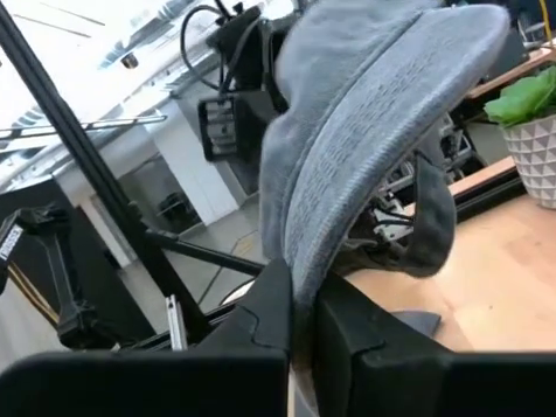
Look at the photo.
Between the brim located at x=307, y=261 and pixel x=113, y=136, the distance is 196.7 inches.
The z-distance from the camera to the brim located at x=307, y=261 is 3.4 inches.
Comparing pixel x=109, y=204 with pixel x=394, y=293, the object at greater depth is pixel x=109, y=204.
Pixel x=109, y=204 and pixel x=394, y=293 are 19.3 inches apart.
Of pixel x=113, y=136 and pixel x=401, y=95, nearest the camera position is pixel x=401, y=95.
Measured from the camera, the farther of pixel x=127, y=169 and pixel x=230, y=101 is pixel x=127, y=169.
